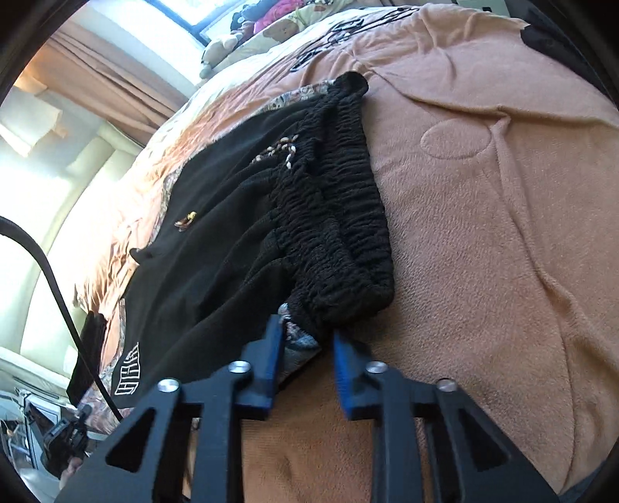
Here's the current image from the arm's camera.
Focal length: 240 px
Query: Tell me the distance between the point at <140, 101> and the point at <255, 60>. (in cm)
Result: Approx. 82.8cm
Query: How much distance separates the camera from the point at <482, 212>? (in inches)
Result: Approx. 4.4in
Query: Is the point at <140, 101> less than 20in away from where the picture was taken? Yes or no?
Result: No
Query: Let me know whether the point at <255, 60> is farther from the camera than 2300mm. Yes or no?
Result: No
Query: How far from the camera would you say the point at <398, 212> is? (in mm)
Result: Approx. 144mm
